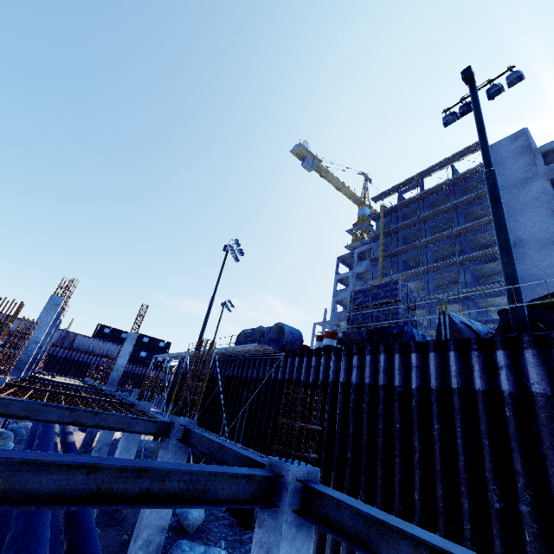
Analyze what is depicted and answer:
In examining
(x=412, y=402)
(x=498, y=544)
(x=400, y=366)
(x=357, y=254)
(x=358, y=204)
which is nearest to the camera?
(x=498, y=544)

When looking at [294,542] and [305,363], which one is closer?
[294,542]

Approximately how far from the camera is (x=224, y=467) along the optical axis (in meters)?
3.80

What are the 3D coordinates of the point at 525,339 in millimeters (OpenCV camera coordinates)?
(5393, 1365, 6023)

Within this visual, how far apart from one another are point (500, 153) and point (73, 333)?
6197 cm

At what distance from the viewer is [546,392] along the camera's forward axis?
5.50m

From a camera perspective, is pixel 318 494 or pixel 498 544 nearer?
pixel 318 494

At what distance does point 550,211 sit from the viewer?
2717 centimetres

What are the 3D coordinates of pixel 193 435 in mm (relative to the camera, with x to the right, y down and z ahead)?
(-2193, 4171, 7273)

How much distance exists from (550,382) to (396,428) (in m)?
3.52

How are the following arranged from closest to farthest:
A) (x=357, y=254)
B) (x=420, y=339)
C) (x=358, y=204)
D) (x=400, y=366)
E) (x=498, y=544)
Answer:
(x=498, y=544)
(x=400, y=366)
(x=420, y=339)
(x=357, y=254)
(x=358, y=204)

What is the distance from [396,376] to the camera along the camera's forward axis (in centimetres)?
793

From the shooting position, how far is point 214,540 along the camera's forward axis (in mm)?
9266

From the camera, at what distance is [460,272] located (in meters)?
31.8

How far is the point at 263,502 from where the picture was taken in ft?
12.9

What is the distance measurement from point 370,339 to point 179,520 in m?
9.26

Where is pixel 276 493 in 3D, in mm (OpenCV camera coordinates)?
(-6, 3165, 4043)

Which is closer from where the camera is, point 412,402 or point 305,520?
point 305,520

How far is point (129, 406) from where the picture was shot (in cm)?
1162

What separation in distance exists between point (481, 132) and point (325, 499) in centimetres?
1222

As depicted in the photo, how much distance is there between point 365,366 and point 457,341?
282 centimetres

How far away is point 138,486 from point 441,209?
41.0 meters

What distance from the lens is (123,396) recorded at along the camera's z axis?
51.0ft
